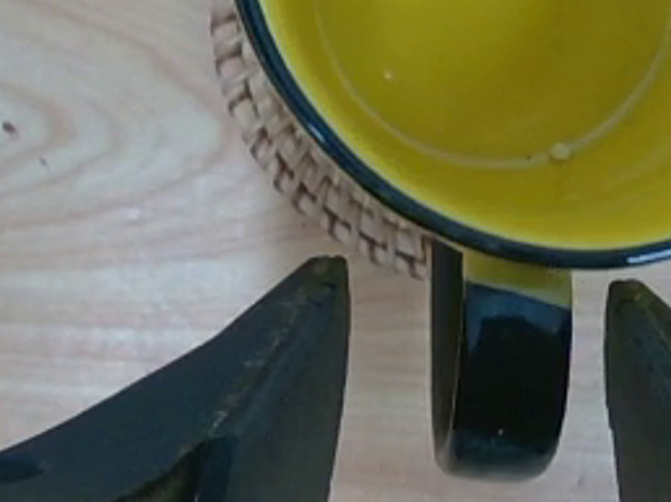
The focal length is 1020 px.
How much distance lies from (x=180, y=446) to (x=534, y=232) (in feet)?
0.176

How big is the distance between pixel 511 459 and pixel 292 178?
8.7 centimetres

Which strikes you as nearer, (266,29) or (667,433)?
(667,433)

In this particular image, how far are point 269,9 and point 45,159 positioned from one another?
0.109 m

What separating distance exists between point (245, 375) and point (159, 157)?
0.115m

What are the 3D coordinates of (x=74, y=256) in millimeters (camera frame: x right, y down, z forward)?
(-52, 1, 214)

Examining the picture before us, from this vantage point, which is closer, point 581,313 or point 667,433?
point 667,433

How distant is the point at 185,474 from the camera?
0.079m

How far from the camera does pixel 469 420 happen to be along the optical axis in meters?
0.139

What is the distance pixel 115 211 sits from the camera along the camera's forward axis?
0.213m

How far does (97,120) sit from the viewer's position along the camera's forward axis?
0.692 feet

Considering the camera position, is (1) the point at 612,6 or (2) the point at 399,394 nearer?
(1) the point at 612,6

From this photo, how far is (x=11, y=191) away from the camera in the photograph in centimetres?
21.3

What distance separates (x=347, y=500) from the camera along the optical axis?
0.220m

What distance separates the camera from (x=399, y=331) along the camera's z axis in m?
0.216

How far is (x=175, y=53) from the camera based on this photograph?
209 millimetres

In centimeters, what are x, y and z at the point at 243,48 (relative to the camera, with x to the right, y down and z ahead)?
(-1.8, -4.0, 20.3)
